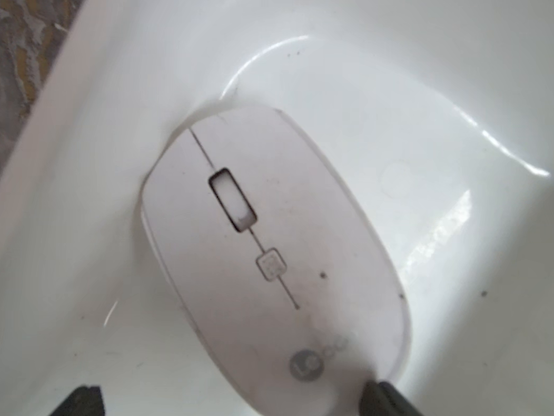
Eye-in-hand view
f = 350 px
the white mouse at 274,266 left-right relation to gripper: right
